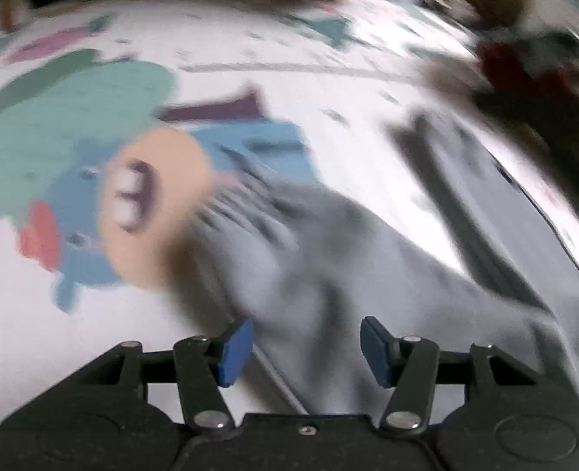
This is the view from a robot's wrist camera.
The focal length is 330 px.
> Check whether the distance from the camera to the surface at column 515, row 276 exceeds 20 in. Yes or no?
no
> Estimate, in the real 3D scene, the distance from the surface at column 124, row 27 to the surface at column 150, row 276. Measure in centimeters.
Looks like 51.9 cm.
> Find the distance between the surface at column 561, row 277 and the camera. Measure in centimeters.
27.5 cm, roughly.
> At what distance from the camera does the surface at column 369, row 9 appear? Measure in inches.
28.4 in from the camera.
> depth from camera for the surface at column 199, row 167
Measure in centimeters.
The surface at column 199, row 167 sits about 27.3 cm away.
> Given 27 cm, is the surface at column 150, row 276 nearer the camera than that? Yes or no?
yes
